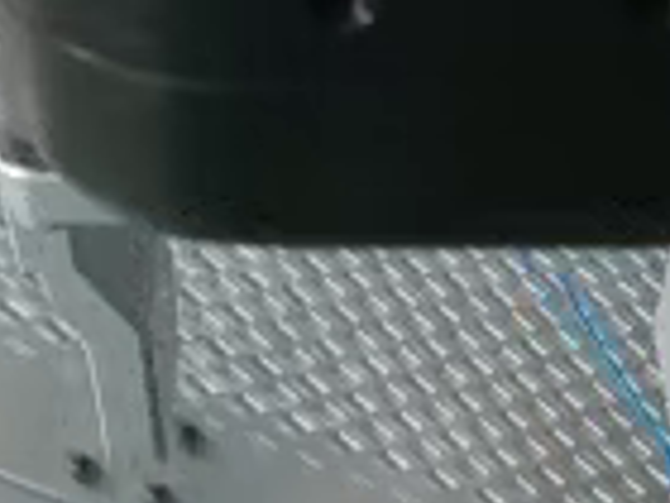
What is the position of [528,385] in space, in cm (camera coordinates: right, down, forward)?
(8.0, 5.5, 59.8)

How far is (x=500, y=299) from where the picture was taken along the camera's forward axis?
0.62 m

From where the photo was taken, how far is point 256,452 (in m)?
0.55

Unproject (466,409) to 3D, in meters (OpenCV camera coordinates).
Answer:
(0.053, 0.064, 0.583)

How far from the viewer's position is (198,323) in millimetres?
583

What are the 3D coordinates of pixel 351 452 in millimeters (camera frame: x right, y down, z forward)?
(7, 78, 558)

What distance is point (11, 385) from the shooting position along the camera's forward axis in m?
0.55

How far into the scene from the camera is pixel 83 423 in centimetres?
54.1

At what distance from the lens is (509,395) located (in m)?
0.59

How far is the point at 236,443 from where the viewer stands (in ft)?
1.80

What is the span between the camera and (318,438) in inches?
22.02

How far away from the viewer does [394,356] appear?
59.2 cm
